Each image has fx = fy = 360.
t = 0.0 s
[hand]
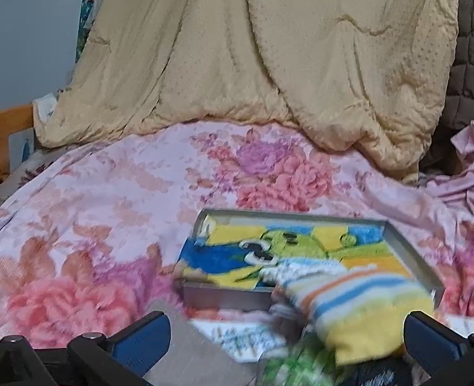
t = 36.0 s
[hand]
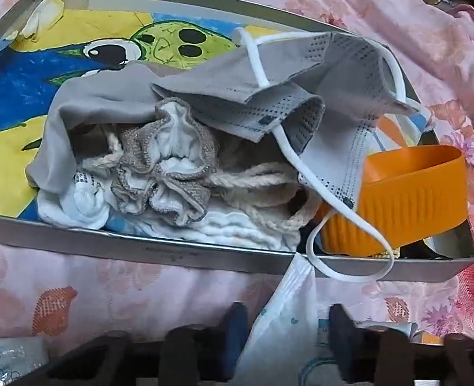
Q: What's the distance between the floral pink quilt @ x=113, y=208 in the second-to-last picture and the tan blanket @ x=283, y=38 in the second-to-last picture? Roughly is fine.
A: 77 centimeters
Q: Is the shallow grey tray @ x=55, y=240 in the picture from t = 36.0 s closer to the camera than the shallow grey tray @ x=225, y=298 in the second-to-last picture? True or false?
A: true
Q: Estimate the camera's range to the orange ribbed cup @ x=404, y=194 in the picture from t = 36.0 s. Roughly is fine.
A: 16 centimeters
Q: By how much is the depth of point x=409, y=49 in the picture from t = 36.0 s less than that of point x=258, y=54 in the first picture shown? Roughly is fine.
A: 69 centimeters
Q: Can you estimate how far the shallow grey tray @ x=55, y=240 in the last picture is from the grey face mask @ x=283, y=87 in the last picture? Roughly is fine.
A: 12 centimeters
